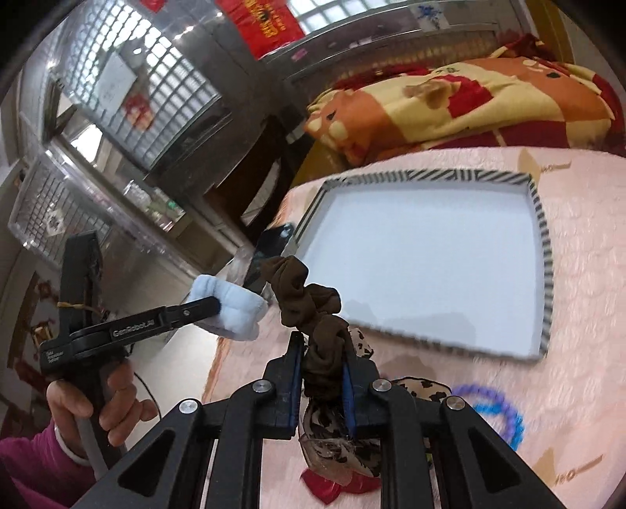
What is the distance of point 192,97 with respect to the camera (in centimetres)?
57.5

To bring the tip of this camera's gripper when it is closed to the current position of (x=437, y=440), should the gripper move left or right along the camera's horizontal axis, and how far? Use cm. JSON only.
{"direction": "right", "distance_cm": 3.9}

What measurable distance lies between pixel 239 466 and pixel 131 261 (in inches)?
85.37

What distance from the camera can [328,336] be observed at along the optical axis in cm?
10.3

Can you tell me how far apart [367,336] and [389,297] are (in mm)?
49

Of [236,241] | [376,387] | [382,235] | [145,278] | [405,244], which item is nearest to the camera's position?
[376,387]

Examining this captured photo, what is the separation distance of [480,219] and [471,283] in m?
0.092

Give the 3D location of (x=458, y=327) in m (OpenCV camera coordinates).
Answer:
(0.137, 0.048, 0.199)

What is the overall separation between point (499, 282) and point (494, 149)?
21.7 cm

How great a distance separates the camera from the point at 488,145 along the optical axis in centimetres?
26.3

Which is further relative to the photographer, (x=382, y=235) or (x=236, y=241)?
(x=236, y=241)

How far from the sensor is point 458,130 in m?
0.268

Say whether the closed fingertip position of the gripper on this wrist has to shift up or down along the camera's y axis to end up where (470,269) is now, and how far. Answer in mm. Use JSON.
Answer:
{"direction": "up", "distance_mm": 45}

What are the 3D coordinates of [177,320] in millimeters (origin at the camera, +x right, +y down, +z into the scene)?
(-114, 35, 173)

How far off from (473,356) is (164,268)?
7.065ft

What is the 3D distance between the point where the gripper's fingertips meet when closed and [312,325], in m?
0.023

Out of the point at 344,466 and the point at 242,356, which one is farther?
the point at 242,356

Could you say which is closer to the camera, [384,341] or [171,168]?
[384,341]

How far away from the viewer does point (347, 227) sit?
0.349 meters

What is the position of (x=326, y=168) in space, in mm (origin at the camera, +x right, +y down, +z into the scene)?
(26, -246, 505)

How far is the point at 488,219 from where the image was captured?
0.231 metres

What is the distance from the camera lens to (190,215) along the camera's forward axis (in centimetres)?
118.0

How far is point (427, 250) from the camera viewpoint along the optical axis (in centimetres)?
26.0

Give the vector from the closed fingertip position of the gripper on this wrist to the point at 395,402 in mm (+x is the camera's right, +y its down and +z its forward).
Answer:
(25, 4, -61)

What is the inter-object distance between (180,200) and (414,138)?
1156mm

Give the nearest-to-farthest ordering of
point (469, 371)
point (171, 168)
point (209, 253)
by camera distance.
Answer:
point (469, 371), point (171, 168), point (209, 253)

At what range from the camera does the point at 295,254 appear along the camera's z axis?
35.8 centimetres
